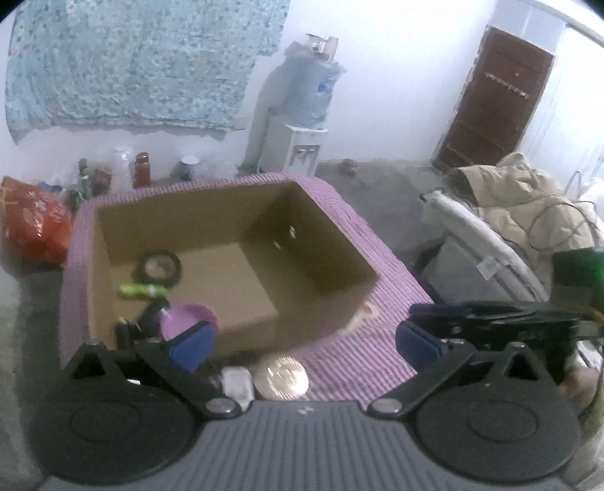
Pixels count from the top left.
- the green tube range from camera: 35 cm
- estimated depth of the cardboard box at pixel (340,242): 39 cm
